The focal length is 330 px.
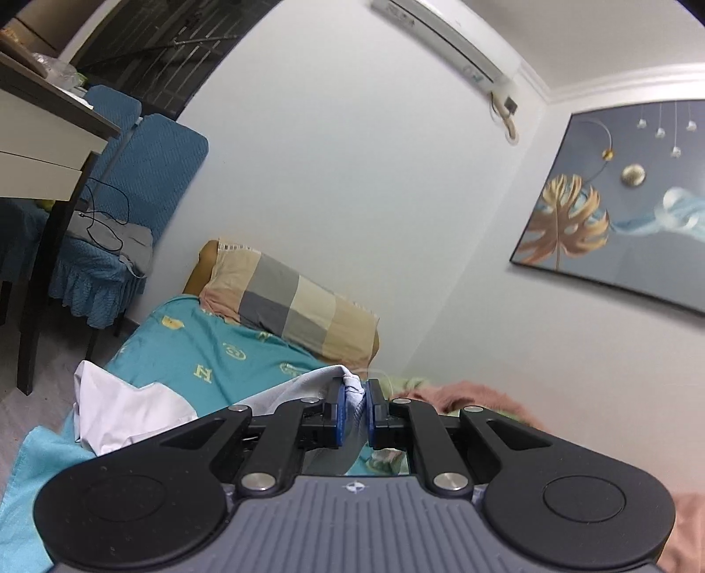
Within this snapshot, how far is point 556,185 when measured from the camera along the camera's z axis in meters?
1.247

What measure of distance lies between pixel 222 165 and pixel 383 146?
718 millimetres

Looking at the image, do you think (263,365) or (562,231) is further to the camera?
(562,231)

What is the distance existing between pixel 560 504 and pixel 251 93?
154.8cm

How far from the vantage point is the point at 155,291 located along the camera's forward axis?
1.232m

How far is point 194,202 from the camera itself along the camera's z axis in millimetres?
1206

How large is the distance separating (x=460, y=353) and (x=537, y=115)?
1.560 m

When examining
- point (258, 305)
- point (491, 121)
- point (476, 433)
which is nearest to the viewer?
point (476, 433)

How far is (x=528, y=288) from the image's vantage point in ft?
3.971

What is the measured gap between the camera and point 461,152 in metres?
1.497

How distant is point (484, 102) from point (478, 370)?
141.6 cm

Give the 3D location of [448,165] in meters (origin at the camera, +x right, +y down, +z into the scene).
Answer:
(0.457, -0.712, 1.492)

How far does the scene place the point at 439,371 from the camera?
4.780ft

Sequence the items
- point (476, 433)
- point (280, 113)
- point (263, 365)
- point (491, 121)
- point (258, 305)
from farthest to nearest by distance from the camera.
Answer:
point (491, 121)
point (280, 113)
point (258, 305)
point (263, 365)
point (476, 433)

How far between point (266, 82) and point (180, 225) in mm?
723

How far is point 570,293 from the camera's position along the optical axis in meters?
1.010

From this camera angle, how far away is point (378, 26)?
1197 mm

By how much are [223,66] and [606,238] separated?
5.588 ft

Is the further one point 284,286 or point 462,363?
point 462,363

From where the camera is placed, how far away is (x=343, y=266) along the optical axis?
1456 mm

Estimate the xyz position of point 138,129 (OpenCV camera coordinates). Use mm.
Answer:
(-904, -741, 990)

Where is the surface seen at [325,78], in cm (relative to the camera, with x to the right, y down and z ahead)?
(-14.1, -103.2, 121.8)
